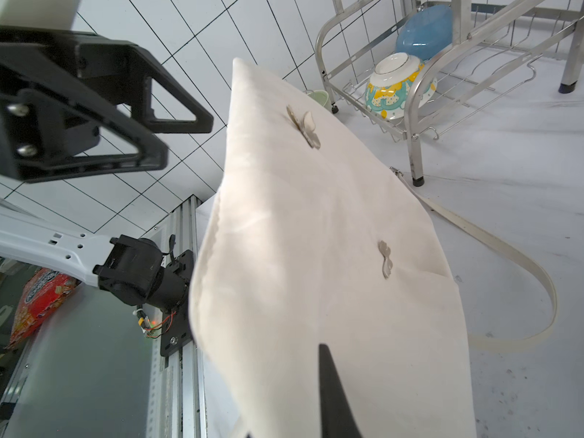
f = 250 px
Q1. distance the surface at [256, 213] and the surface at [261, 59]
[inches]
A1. 24.3 in.

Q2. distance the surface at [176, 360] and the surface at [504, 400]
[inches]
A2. 17.3 in.

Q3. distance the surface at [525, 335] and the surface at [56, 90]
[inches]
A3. 15.1 in.

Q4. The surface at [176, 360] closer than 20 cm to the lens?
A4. No.

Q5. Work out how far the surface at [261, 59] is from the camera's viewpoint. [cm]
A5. 58.4 cm.

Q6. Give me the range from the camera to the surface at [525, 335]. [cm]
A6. 21.8 cm.

